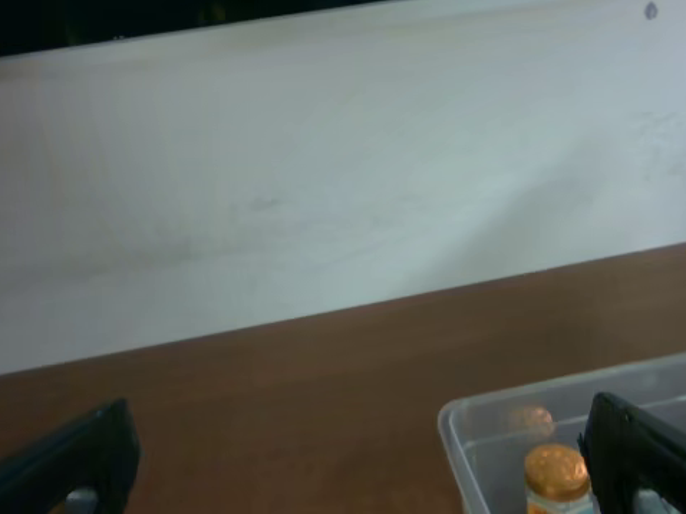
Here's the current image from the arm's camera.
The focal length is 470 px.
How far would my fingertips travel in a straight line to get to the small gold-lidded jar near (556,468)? About 25.9 cm.
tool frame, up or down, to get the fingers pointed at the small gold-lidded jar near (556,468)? Down.
